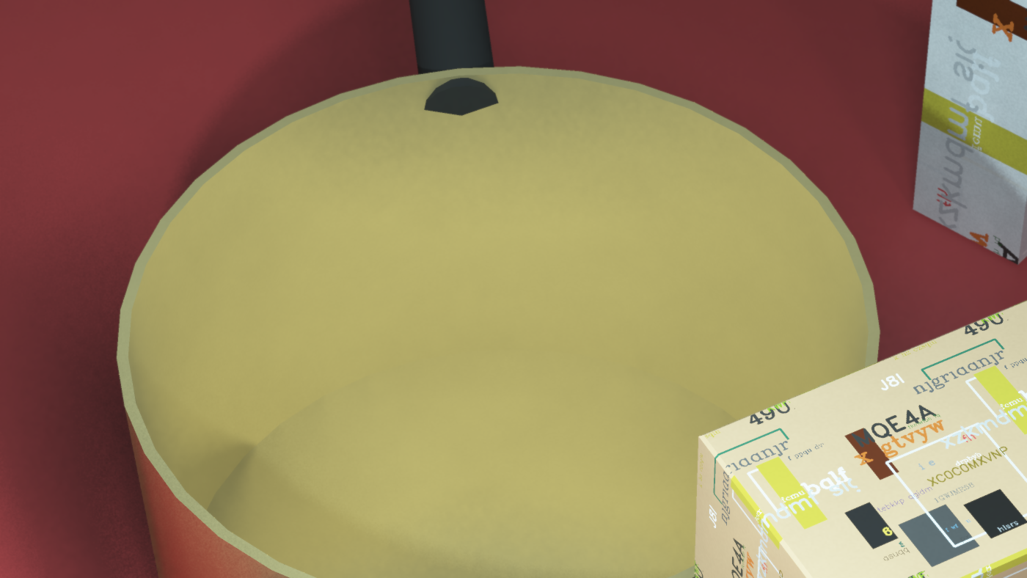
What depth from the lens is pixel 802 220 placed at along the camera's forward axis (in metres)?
0.89

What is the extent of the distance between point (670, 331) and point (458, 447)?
0.07 metres

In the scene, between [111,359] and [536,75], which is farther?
[111,359]

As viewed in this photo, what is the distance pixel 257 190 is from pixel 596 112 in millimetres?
99

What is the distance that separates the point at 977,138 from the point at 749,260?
11.2cm

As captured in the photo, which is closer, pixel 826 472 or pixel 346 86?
pixel 826 472

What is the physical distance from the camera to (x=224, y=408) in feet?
3.10

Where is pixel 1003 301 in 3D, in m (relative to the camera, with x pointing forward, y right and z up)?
(1.011, 0.153, -0.004)

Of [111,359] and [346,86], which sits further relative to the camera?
[346,86]

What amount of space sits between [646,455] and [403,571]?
84 millimetres

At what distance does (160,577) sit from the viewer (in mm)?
878

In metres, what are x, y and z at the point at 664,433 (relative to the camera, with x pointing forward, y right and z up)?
(0.970, 0.045, -0.043)

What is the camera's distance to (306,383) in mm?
974

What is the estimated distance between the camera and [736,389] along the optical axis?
0.96 m

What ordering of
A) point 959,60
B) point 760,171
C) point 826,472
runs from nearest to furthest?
point 826,472
point 760,171
point 959,60

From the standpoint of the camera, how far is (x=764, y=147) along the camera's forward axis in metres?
0.90

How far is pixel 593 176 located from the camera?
0.94m

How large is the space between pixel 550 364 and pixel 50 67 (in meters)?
0.22

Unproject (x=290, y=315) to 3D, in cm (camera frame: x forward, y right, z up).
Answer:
(95.2, -6.5, -0.8)

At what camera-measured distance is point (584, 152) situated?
3.067 feet

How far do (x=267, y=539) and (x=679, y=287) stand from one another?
0.14m

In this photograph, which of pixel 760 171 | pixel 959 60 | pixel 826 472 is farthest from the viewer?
pixel 959 60

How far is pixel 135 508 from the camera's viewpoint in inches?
37.75
